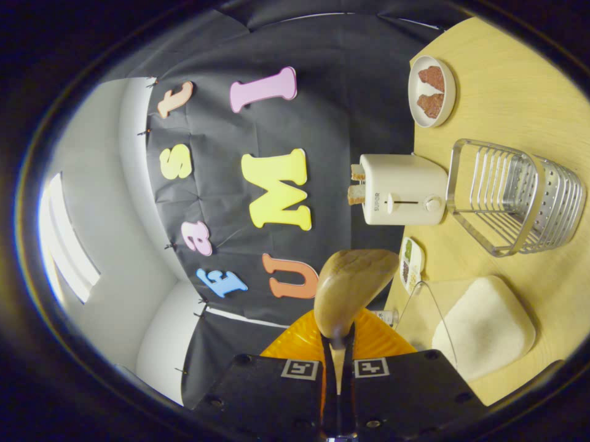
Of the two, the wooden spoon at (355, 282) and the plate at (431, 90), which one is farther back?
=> the plate
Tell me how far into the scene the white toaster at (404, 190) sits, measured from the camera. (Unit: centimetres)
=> approx. 29.3cm
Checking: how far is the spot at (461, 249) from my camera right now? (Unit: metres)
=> approx. 0.253m
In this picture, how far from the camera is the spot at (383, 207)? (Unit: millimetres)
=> approx. 326mm
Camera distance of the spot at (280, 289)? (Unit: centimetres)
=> approx. 102.6cm
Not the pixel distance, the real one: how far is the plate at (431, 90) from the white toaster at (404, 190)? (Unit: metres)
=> approx. 0.288m
